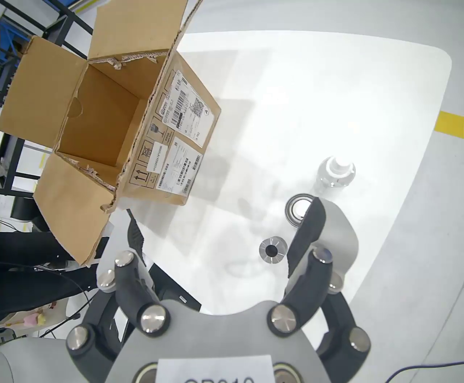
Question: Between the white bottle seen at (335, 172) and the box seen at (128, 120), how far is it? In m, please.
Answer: Around 0.567 m.

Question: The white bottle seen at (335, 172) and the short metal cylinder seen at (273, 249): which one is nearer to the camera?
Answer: The white bottle.

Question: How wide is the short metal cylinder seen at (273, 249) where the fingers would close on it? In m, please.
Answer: Around 0.046 m.

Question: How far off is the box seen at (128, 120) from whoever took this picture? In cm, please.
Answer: Around 51.8 cm.

